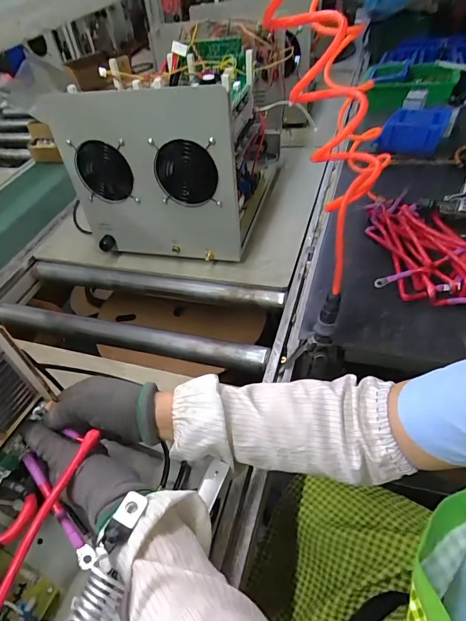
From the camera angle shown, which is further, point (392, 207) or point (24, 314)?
point (392, 207)

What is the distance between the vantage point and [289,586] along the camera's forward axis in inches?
21.21

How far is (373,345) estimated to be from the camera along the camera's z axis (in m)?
0.591

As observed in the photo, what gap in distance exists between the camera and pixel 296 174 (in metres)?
1.008

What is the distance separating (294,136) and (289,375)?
83.0 cm

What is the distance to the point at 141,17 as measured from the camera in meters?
2.199

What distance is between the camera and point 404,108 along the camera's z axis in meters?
1.002

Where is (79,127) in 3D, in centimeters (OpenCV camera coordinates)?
(-25.5, -29.9, 62.8)

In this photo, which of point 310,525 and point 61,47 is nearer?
point 310,525

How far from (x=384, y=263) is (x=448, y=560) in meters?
0.576

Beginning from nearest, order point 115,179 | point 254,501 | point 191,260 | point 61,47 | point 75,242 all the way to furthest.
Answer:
point 254,501 < point 115,179 < point 191,260 < point 75,242 < point 61,47

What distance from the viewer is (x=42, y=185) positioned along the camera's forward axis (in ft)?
3.506

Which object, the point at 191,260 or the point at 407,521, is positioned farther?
the point at 191,260

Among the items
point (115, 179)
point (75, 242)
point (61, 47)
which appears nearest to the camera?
point (115, 179)

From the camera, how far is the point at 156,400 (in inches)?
15.18

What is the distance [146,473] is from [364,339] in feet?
1.236

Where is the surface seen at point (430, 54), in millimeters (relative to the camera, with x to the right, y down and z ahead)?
(602, -781, 1286)

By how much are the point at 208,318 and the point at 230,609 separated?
0.706 metres

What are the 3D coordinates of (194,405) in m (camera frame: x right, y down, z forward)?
(-0.039, 0.097, 0.370)

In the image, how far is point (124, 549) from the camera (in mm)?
278

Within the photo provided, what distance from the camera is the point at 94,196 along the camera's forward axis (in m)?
0.725

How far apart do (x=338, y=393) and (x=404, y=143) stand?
2.547 feet

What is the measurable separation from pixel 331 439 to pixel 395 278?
0.355 metres
